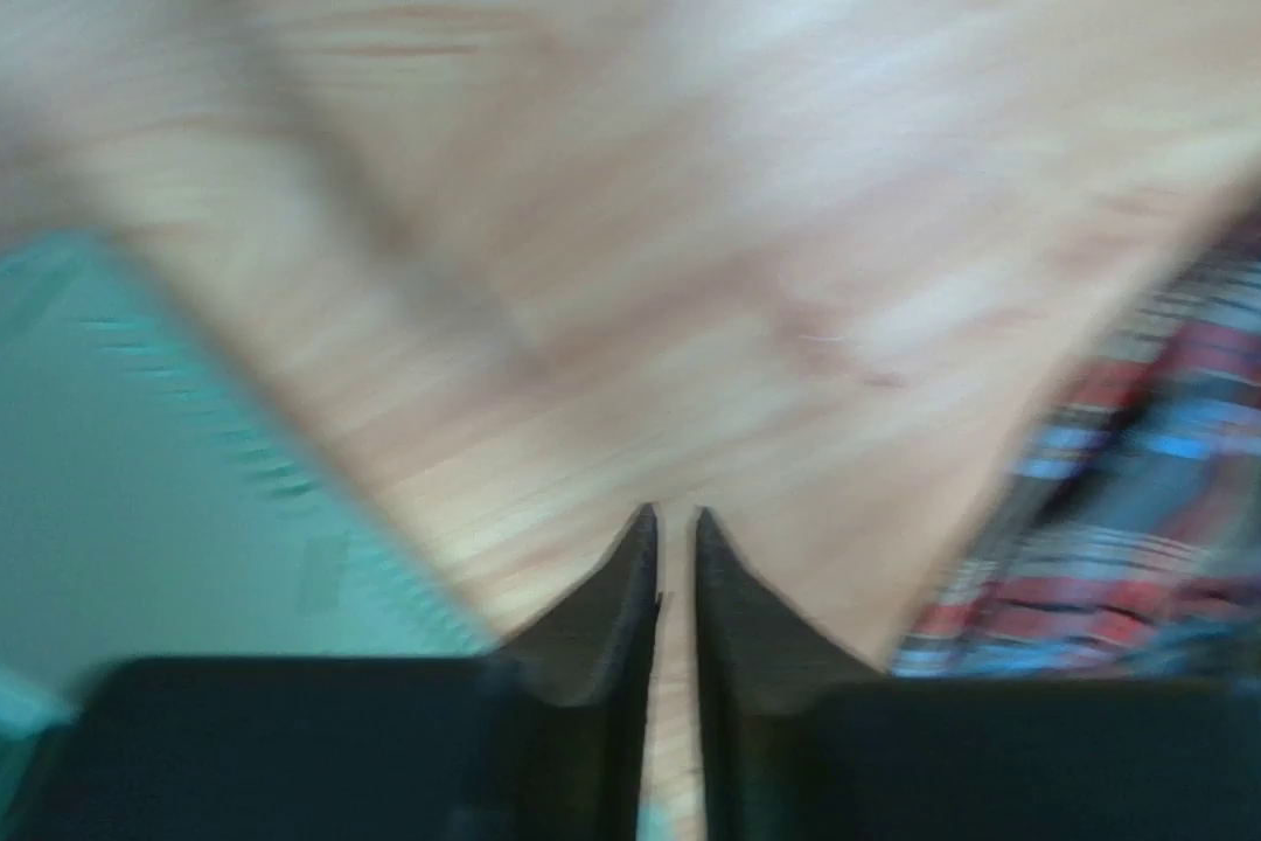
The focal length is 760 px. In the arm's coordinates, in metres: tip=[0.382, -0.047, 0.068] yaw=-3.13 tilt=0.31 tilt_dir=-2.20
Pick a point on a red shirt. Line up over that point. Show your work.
Red shirt: pixel (1202, 473)
Where the gripper would land: (633, 363)
Gap right in the picture ≈ 0.214 m
Gap up in the picture ≈ -0.076 m
Picture right, in the arm's axes = (cos(yaw), sin(yaw)) = (cos(-3.13), sin(-3.13)) = (-1.000, -0.012)
Picture up, in the arm's axes = (-sin(yaw), cos(yaw)) = (0.012, -1.000)
Move = gap right × picture right + gap up × picture up = 0.214 × (-1.000, -0.012) + (-0.076) × (0.012, -1.000) = (-0.215, 0.073) m
Target = tip + move = (0.382, -0.047) + (-0.215, 0.073) = (0.167, 0.026) m
Length of the move = √((-0.215)² + 0.073²) = 0.227 m
Lined up before the move (within 0.02 m)? 0.227 ≥ 0.02, so no
